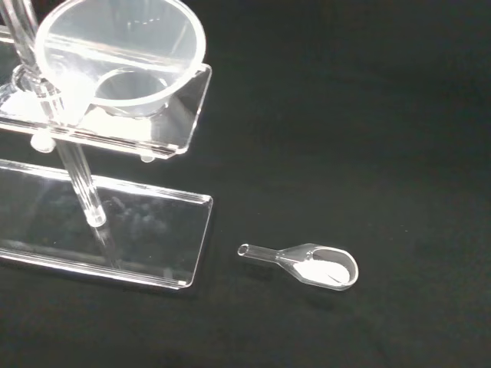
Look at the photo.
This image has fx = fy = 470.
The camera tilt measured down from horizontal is 55°.
